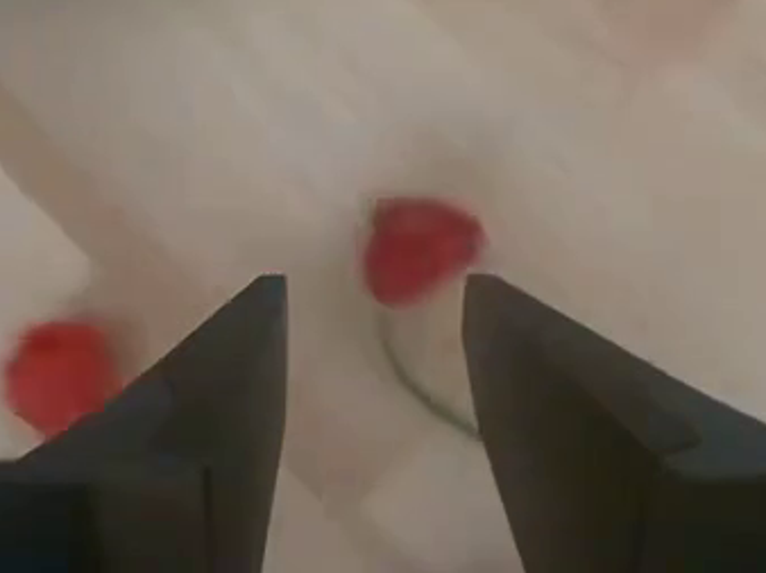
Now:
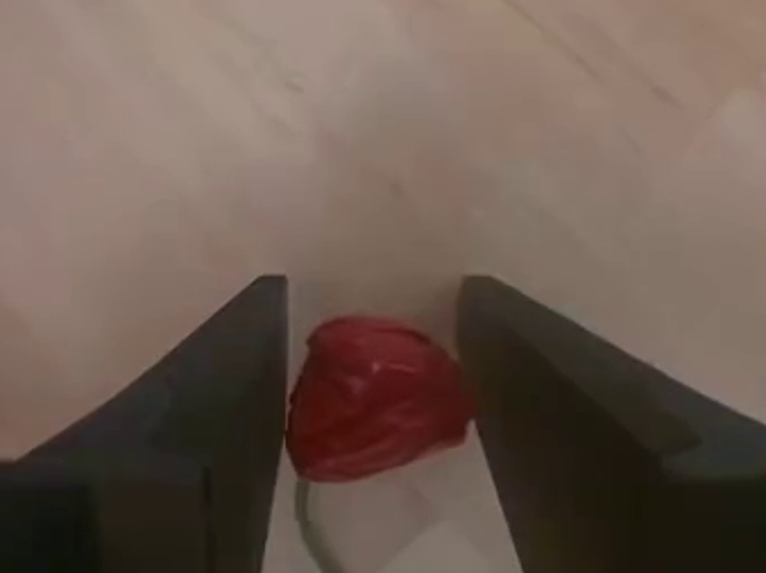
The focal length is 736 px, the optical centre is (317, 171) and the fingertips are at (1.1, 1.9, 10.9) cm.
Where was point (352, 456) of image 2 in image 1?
[417, 287]
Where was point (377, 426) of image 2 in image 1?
[434, 257]
